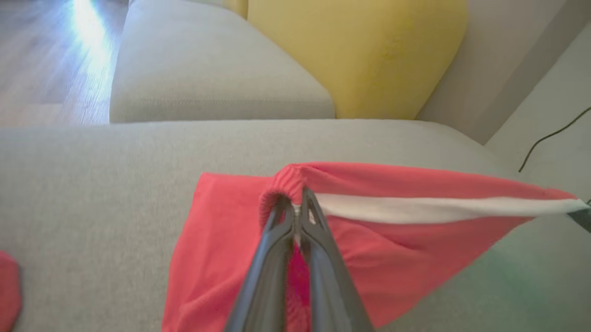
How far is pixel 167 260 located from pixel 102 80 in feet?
4.528

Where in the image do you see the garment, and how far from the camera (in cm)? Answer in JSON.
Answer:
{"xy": [392, 230], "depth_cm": 13.1}

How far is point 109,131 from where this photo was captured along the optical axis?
0.965ft

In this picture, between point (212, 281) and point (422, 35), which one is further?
point (422, 35)

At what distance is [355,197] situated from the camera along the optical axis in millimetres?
123

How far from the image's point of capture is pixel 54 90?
945 millimetres

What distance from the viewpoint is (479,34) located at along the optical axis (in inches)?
24.54

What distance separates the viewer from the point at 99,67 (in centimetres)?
118.8

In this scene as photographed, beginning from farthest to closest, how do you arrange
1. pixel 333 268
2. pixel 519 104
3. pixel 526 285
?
pixel 519 104 > pixel 526 285 > pixel 333 268

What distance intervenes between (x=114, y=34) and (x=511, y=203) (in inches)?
91.67

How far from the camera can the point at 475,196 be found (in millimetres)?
139

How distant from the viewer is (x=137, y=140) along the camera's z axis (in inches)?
11.40

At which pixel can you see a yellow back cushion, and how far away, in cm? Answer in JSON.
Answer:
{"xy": [360, 55], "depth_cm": 62.4}

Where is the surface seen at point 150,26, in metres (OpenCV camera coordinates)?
(-0.473, -0.485, 0.707)

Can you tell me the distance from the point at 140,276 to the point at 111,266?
0.025 metres

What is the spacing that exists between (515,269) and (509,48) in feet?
2.054

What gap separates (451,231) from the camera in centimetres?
14.5

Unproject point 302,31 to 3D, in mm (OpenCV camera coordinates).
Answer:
(26, -549, 845)

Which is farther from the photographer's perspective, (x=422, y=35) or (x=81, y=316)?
(x=422, y=35)
